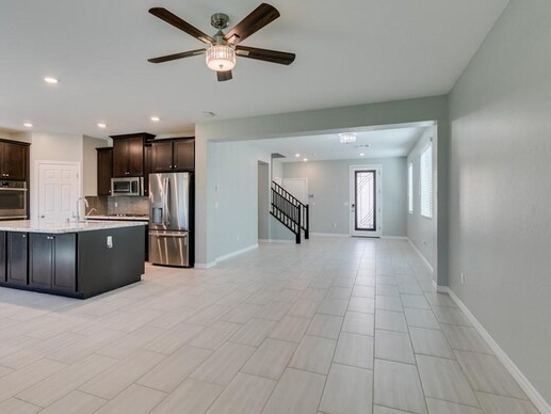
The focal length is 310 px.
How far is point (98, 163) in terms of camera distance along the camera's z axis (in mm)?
7033

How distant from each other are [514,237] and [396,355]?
1275mm

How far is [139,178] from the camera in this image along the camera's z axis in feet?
21.4

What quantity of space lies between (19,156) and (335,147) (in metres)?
7.45

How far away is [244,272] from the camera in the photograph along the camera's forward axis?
18.1ft

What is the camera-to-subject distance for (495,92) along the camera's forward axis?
8.83 feet

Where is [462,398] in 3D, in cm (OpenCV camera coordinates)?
(119, 123, 210)

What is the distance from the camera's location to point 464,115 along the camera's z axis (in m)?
3.60

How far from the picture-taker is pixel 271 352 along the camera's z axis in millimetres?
2631

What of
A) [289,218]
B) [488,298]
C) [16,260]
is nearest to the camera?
[488,298]

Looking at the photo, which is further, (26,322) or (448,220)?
(448,220)

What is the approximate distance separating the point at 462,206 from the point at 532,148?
1730 mm

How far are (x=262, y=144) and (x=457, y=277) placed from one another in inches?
217

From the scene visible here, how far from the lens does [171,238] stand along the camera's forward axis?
5.88 meters

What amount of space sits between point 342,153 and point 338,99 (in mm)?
5278

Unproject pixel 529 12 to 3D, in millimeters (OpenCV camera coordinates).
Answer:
(1646, -1273, 2101)

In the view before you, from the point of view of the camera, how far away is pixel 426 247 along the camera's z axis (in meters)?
6.31

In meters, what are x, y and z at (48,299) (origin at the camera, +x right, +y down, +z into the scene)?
(-2.94, 1.19, 3.82)

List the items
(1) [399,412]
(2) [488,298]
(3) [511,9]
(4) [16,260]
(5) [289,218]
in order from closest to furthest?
(1) [399,412] → (3) [511,9] → (2) [488,298] → (4) [16,260] → (5) [289,218]

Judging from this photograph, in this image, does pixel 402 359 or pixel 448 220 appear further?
pixel 448 220

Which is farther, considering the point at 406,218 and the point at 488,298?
the point at 406,218

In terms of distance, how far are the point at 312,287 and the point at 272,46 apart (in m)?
3.26

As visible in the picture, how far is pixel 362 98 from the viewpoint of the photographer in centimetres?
445
